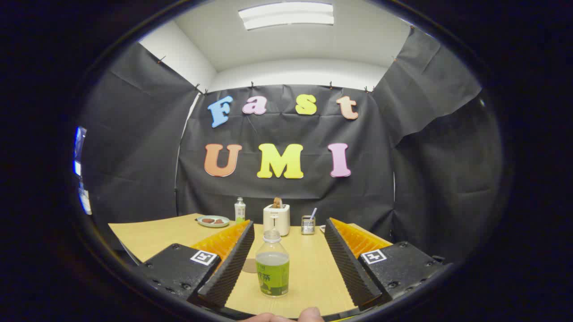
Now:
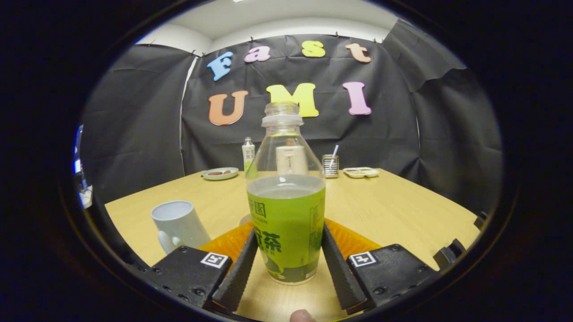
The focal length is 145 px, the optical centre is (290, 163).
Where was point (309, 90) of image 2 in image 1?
[297, 151]
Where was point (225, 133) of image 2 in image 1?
[218, 184]
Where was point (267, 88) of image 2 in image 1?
[260, 146]
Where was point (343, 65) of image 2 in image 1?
[331, 123]
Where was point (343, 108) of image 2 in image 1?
[326, 170]
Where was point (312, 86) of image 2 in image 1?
[300, 147]
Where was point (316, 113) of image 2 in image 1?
[301, 175]
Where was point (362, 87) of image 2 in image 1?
[345, 148]
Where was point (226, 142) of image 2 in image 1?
[218, 193]
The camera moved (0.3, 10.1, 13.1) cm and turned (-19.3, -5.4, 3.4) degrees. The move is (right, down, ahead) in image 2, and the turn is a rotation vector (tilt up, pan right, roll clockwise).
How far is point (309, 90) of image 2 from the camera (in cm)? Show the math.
Same point in image 1: (297, 151)
Lens distortion: too large to triangulate
Estimated depth ≈ 80.3 cm
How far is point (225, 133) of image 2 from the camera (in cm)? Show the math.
Same point in image 1: (218, 184)
Lens distortion: too large to triangulate
Estimated depth ≈ 90.4 cm
